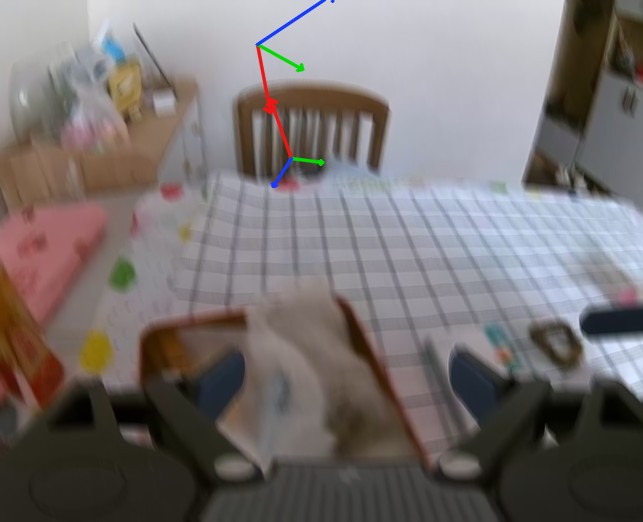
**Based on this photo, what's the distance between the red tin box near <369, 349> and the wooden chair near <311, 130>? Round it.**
approximately 100 cm

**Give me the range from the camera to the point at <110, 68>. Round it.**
approximately 44 cm

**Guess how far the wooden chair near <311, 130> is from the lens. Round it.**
approximately 117 cm

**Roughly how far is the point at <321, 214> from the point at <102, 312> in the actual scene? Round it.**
approximately 32 cm

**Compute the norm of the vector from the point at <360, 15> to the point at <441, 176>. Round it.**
approximately 68 cm

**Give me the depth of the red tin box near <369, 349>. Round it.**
approximately 29 cm

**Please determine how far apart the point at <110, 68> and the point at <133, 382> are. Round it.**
approximately 43 cm

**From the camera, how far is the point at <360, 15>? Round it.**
approximately 100 cm

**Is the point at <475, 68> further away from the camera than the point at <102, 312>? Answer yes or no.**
yes

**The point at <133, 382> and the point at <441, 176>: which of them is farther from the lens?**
the point at <441, 176>

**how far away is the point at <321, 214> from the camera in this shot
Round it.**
approximately 54 cm

